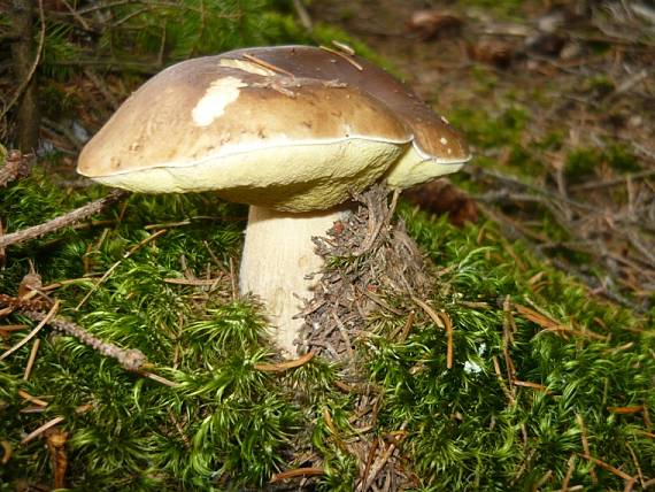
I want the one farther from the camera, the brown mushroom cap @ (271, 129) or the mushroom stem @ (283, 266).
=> The mushroom stem.
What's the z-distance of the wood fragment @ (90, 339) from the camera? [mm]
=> Approx. 230 millimetres.
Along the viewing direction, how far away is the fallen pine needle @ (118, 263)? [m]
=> Approx. 0.281 metres.
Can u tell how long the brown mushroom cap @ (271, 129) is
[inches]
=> Approx. 4.0 inches.
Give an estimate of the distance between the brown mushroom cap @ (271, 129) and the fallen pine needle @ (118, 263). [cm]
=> Approx. 9.9 centimetres.
